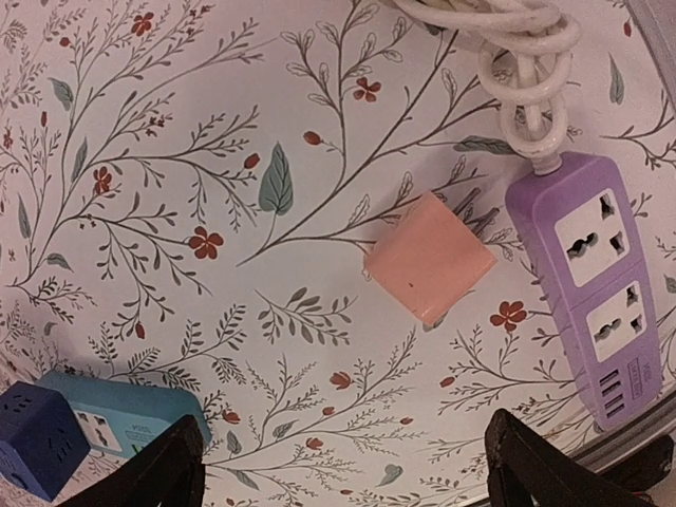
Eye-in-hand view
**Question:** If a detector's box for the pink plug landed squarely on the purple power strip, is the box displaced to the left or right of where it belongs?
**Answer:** right

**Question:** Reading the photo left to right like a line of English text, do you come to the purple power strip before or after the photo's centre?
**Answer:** after

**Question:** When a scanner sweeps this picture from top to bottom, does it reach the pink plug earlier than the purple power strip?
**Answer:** yes

